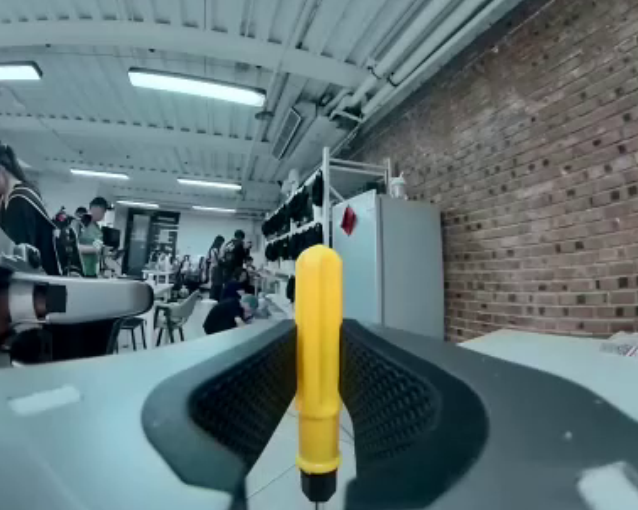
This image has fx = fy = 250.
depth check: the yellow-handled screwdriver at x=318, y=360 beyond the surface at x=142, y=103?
No
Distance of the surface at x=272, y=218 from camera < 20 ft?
Yes
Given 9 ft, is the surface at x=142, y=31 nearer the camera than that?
Yes
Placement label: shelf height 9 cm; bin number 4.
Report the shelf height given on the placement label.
The shelf height is 9 cm.
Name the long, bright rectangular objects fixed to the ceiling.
They are ceiling lights.
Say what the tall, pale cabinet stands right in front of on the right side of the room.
The brick wall.
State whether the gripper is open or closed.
The gripper is closed around an object.
